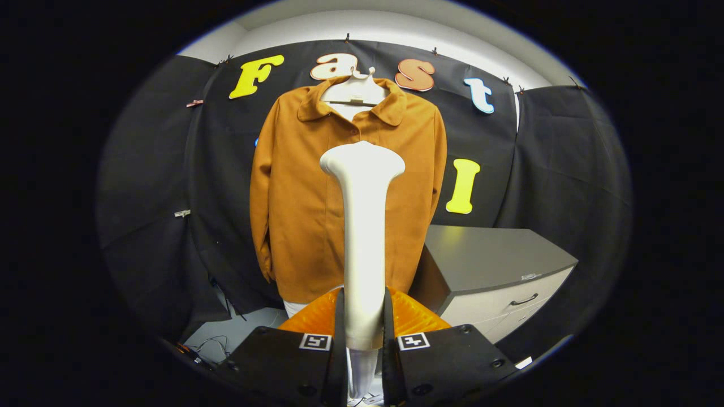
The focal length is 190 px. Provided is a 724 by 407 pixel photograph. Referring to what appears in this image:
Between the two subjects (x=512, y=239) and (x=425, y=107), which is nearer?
(x=425, y=107)

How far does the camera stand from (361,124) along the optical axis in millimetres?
343

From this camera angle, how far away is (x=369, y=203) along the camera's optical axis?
0.425ft

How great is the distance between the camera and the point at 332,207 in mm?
381

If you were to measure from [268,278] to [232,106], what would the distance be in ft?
3.111

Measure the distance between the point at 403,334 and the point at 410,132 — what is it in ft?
1.304

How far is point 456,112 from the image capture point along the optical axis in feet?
2.366

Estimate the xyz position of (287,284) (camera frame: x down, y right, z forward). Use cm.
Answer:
(20.8, -19.5, 39.4)

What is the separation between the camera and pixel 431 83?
670 millimetres

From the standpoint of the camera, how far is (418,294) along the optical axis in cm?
37.2

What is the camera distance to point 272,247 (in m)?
0.383

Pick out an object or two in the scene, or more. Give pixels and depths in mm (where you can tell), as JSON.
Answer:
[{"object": "metal drawer handle", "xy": [531, 298]}, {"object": "white rigid plastic garment steamer", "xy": [362, 226], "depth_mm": 126}, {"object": "rust-brown soft collared jacket", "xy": [300, 198], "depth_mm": 372}, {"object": "grey drawer cabinet", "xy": [491, 265], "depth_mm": 307}, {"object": "white hanger", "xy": [354, 91]}]

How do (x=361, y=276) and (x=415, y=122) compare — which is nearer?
(x=361, y=276)

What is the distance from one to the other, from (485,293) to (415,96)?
50.5 cm

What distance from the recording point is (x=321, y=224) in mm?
386

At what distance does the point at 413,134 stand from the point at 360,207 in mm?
315

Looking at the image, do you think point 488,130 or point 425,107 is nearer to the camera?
point 425,107

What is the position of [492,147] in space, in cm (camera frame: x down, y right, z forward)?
(-40.1, 68.9, 78.1)
